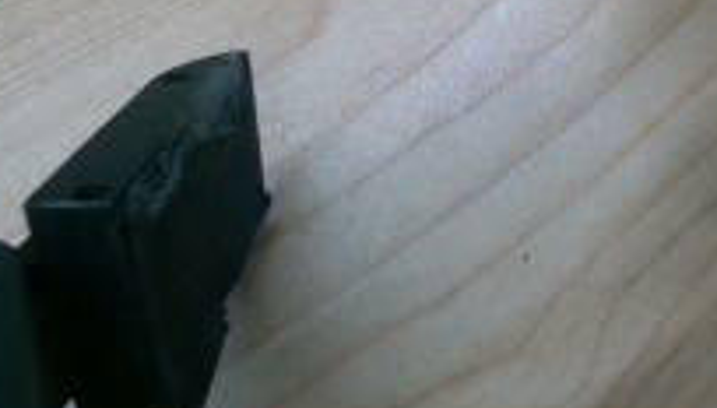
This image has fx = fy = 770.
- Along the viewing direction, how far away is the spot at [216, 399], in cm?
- ~10.4 cm
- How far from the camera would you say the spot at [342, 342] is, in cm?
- ~10.5 cm
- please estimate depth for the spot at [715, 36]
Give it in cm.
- ~11.3 cm
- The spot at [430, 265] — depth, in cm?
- ~10.7 cm
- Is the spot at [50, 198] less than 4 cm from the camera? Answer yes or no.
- No
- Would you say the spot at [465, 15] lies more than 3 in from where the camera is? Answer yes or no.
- Yes
